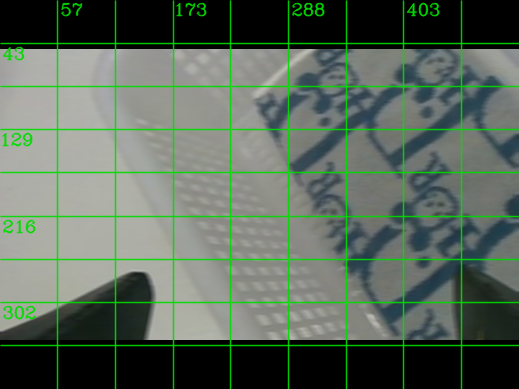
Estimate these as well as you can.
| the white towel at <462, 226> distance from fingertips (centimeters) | 16.9 |
